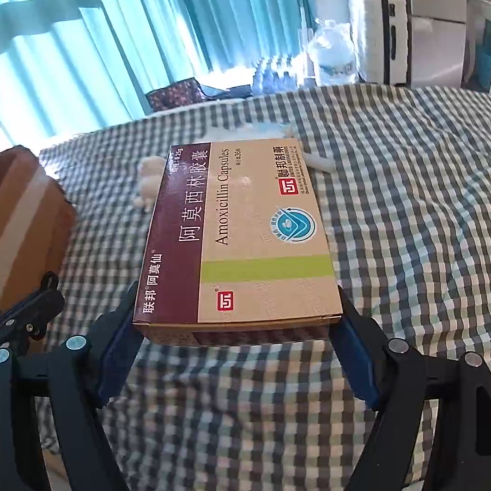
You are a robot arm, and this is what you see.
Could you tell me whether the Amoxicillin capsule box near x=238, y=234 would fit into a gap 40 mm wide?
No
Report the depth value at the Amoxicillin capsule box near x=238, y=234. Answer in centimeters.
I'd estimate 11.4 cm.
